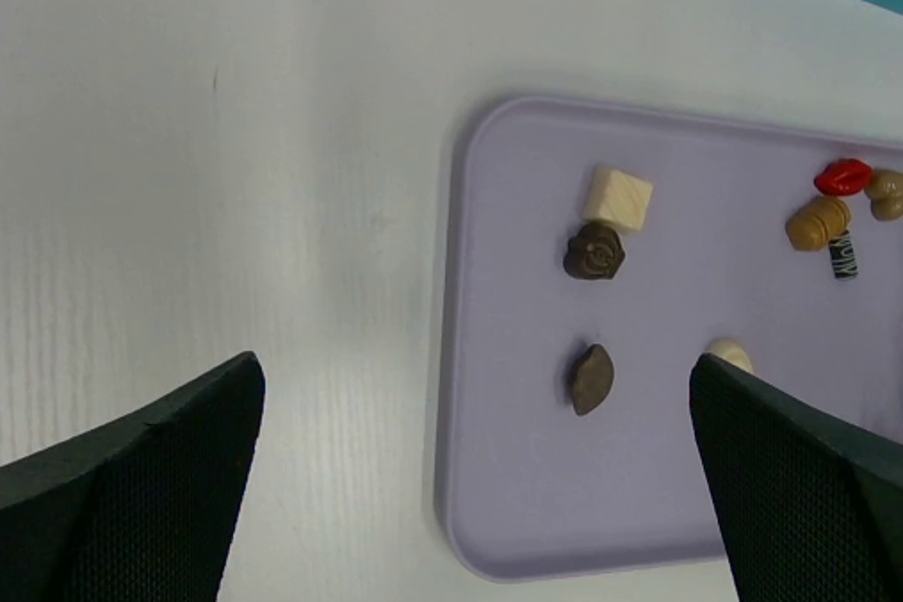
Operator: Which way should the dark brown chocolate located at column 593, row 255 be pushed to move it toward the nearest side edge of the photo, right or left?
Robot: right
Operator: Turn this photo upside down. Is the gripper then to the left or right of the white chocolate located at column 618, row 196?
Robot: right
